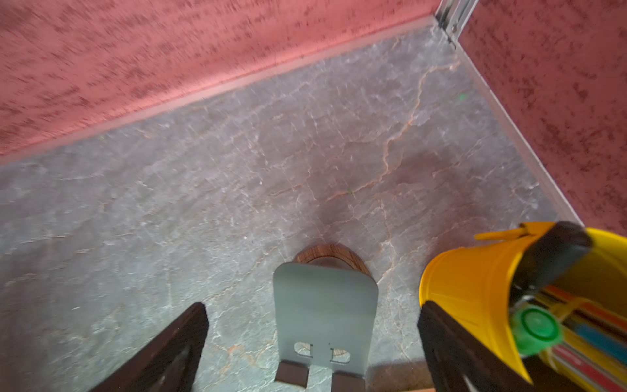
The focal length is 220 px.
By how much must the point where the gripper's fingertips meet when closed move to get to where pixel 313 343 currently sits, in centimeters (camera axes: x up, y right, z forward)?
(-5.6, 0.4, 6.9)

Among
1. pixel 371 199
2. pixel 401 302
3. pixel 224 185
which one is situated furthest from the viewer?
pixel 224 185

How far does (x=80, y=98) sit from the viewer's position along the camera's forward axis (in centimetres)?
29.6

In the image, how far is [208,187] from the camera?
0.887 feet

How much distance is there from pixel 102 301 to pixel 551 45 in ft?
1.85

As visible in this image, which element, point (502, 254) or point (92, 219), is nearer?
point (502, 254)

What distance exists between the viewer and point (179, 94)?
0.32m

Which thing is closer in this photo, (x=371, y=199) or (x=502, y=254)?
(x=502, y=254)

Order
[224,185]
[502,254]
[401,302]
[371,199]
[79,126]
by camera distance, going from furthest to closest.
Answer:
[79,126], [224,185], [371,199], [401,302], [502,254]

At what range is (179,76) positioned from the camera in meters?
0.31

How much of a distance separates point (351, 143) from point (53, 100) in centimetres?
39.1

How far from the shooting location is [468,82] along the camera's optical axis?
0.915 ft

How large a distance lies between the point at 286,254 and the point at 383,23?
1.100ft

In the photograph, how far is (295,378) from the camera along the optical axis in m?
0.17

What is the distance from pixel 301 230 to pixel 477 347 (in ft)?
0.61

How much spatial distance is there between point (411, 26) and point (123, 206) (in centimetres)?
45.0

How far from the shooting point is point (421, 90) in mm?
282

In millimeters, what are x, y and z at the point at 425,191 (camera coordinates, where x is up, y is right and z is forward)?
(-1, 128, 244)

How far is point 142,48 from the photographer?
264 mm

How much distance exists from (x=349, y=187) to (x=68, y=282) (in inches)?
13.28

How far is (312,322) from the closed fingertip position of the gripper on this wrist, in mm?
71

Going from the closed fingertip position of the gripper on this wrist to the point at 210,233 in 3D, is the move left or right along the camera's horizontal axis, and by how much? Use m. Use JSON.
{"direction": "left", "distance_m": 0.112}

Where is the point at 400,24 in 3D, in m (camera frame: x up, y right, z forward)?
(0.225, 0.132, 0.321)

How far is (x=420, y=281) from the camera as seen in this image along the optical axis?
21.6 centimetres

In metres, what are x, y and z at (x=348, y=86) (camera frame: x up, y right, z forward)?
(0.130, 0.052, 0.296)

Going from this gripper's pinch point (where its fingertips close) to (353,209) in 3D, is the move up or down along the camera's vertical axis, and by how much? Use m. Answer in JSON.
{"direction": "up", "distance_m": 0.031}

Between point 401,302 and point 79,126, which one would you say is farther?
point 79,126
